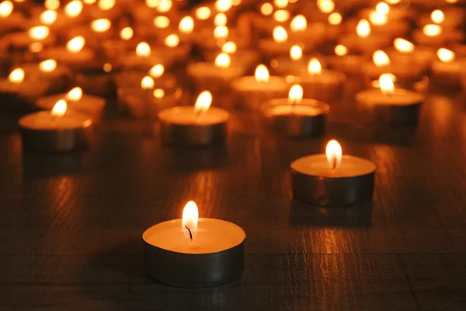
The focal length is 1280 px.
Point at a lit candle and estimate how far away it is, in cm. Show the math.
Position in the image: (194, 250)
Opposite edges: (144, 250), (244, 251)
Span in pixels = √((244 − 144)² + (251 − 250)²) = 100 px
Physical span ≈ 3.7 cm
Distance = focal length × physical span / span in pixels = 1280 × 3.7 / 100 = 47.4 cm
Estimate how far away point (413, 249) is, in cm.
51.2
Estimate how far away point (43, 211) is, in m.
0.559
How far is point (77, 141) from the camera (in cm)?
66.3
